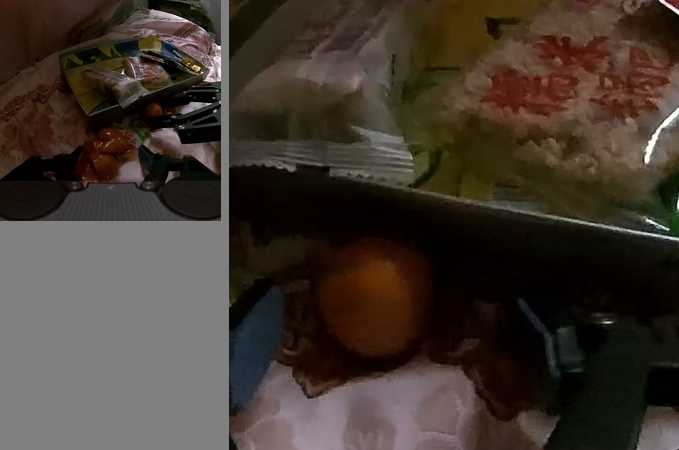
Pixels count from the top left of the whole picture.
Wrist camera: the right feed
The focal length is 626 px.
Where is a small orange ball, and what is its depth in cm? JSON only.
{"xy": [374, 297], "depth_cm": 15.7}
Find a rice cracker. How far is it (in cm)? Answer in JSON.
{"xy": [558, 101], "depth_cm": 17.1}
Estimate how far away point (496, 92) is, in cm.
18.0
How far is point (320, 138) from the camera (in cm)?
17.2
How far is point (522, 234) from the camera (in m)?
0.151
